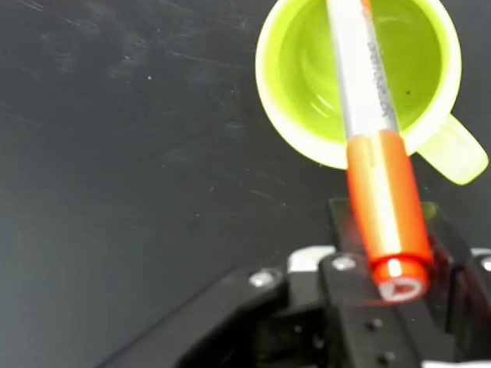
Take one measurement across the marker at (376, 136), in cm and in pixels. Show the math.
Physical size ≈ 1.6 cm
Opposite edges: (346, 143), (399, 131)
Apparent size = √((399 − 346)² + (143 − 131)²) = 54 px
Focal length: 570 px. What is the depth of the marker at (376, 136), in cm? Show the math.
Distance from the camera = focal length × physical size / apparent size = 570 × 1.6 / 54 = 16.9 cm
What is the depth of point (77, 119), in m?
0.38
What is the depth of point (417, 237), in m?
0.15
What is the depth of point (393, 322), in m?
0.10
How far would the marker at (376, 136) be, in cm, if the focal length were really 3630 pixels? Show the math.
Distance from the camera = focal length × physical size / apparent size = 3630 × 1.6 / 54 = 107.6 cm
